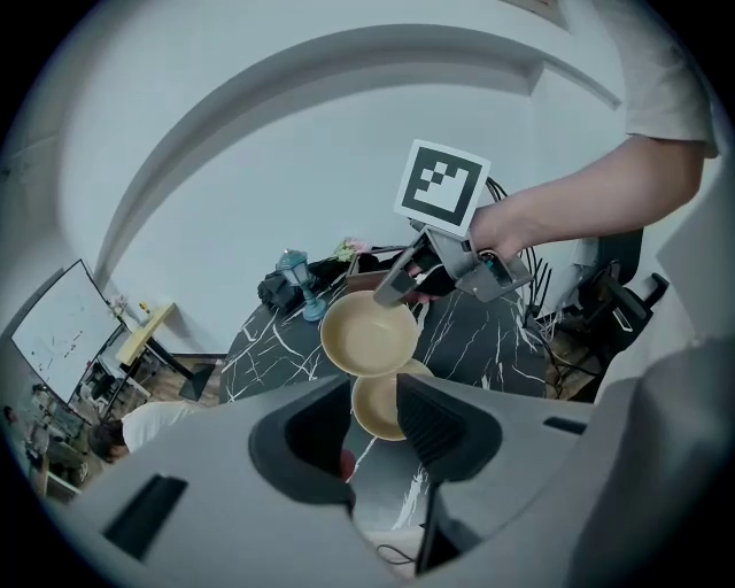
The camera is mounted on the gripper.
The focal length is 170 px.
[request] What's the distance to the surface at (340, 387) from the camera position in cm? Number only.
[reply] 9.2
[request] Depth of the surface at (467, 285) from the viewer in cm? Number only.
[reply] 16.5
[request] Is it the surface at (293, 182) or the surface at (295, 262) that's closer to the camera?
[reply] surface at (295, 262)
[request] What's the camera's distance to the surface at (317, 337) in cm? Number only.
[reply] 39.4
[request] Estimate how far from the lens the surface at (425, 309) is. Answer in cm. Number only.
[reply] 38.8
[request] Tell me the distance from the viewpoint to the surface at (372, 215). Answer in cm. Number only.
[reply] 65.5
